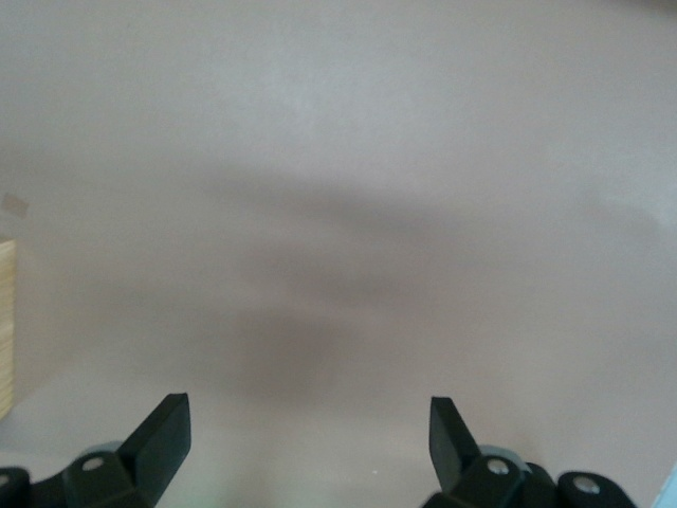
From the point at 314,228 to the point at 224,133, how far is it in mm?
157

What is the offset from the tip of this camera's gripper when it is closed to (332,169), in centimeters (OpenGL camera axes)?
(0.0, 16.5, -34.1)

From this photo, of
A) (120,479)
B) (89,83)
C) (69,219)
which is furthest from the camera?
(69,219)

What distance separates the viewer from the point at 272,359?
569mm

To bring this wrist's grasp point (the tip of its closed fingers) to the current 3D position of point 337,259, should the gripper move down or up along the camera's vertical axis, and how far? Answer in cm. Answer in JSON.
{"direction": "up", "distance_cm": 5.4}

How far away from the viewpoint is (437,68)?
1.573 ft

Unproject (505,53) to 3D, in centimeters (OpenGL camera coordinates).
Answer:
(19.3, 23.9, -47.9)

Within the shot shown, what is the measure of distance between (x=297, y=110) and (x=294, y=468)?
1.681 feet

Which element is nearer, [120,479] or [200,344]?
[120,479]

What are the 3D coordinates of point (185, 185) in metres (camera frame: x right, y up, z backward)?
(-0.192, 0.086, -0.504)

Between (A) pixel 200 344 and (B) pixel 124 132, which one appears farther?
(A) pixel 200 344

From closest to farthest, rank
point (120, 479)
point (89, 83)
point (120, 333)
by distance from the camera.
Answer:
1. point (120, 479)
2. point (89, 83)
3. point (120, 333)

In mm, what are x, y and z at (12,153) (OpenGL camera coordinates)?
(-395, 122, -486)

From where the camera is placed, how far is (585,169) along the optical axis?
0.518 metres

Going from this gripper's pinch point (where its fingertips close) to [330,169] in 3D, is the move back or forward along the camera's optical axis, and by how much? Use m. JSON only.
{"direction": "forward", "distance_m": 0.341}

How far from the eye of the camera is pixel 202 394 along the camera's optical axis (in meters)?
0.579

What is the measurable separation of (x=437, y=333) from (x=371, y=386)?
0.396 ft

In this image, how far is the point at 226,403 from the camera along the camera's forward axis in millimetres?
585

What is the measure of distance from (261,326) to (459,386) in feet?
0.972

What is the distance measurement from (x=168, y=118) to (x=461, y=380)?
20.51 inches

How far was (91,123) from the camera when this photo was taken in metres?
0.481

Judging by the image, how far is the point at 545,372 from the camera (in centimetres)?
59.1

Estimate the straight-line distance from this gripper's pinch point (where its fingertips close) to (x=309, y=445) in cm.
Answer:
49.7

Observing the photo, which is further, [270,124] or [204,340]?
[204,340]

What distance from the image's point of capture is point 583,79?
0.490m

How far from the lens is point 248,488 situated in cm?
62.4

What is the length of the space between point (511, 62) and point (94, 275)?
58.4 cm
